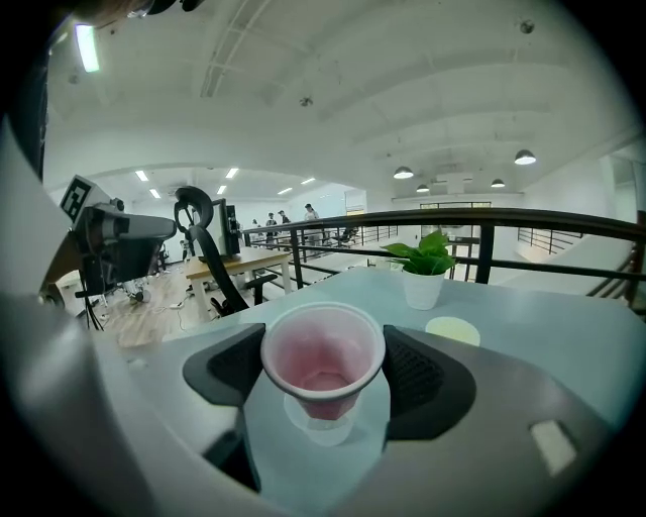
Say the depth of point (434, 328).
about 17.3 centimetres
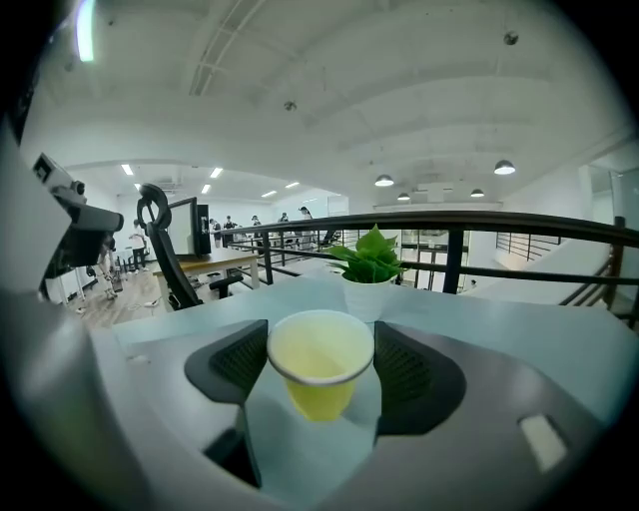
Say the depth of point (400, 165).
about 462.4 centimetres
